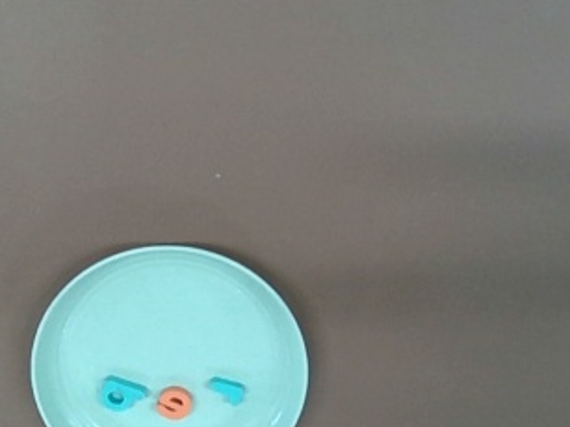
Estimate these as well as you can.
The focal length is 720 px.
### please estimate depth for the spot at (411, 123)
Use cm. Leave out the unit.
49.5

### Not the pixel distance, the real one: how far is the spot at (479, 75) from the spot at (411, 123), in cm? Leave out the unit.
5.3

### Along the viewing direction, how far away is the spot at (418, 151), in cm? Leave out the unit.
50.1

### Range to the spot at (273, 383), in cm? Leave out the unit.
52.8

